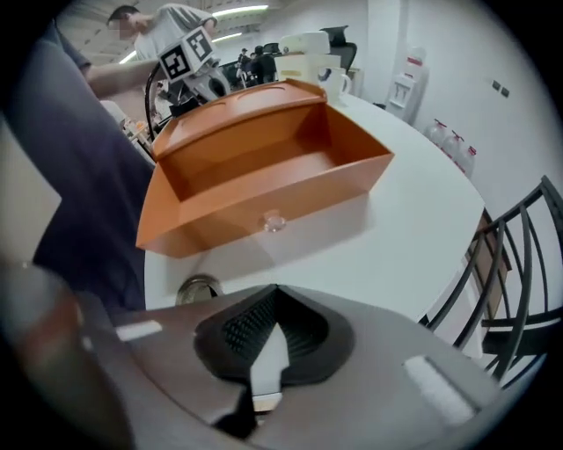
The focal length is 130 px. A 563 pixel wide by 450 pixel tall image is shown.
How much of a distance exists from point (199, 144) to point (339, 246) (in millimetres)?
221

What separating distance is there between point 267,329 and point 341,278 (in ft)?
0.289

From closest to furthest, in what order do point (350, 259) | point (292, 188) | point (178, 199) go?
point (292, 188), point (350, 259), point (178, 199)

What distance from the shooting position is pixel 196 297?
0.413 ft

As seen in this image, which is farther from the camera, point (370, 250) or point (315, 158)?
point (315, 158)

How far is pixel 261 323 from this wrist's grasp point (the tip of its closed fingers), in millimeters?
34

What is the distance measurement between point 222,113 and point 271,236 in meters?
0.184

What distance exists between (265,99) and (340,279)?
25.2 centimetres

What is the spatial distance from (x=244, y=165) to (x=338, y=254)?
170mm

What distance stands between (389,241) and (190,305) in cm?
20.1

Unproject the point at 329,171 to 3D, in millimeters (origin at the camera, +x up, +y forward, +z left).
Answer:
(41, 105, -42)

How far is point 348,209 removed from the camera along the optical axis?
16.0 cm

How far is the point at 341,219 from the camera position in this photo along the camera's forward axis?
155 mm

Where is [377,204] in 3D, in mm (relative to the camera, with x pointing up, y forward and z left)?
(22, 156, -132)

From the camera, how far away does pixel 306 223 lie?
0.158 meters

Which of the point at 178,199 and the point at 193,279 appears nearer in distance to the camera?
the point at 193,279

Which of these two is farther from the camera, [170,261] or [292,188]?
[170,261]

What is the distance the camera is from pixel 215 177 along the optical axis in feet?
0.578

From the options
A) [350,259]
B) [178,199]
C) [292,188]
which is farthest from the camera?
[178,199]

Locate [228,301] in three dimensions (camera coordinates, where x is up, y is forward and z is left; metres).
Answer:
(-0.051, 0.072, 0.033)

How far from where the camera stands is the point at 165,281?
13.5cm

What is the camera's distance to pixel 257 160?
181 mm

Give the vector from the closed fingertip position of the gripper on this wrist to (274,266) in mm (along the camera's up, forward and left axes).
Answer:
(3, 33, -1)

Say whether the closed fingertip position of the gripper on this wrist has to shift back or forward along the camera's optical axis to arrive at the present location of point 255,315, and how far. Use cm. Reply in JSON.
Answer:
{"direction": "back", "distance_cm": 3.2}

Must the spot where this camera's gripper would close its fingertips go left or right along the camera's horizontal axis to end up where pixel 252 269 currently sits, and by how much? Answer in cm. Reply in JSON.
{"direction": "left", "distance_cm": 2.4}

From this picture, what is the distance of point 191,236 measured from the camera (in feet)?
0.382

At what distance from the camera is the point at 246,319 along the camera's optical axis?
6.6cm
